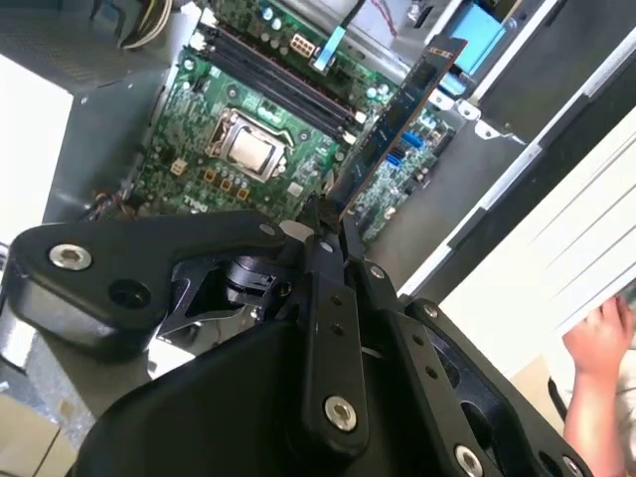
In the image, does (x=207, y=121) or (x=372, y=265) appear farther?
(x=207, y=121)

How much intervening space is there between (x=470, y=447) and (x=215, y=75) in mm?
356

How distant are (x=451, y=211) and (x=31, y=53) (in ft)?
0.99

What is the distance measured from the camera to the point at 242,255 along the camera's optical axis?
10.0cm

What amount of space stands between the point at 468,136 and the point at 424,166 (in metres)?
0.05

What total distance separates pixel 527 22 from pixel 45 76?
0.27 metres

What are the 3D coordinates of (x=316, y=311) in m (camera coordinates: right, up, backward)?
(0.000, -0.016, -0.083)

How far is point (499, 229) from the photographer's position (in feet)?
0.78

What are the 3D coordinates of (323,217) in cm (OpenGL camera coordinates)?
(0.2, 0.7, -14.1)

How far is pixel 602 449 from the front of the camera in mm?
722

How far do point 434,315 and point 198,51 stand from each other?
0.31 metres

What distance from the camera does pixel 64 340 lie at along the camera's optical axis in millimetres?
64

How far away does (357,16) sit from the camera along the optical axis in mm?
335

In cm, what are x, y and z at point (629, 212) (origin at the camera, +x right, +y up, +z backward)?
(33.5, 2.7, -41.6)

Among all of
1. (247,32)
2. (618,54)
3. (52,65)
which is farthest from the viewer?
(247,32)

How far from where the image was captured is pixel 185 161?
391mm

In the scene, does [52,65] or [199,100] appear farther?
[199,100]

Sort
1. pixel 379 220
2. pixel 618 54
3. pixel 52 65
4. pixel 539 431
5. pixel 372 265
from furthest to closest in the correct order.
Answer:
pixel 379 220
pixel 52 65
pixel 618 54
pixel 372 265
pixel 539 431

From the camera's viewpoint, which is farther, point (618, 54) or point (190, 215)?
point (618, 54)

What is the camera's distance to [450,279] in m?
0.26

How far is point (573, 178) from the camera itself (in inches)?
8.53

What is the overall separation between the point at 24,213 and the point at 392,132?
0.835 ft

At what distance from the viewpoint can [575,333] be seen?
0.68 meters
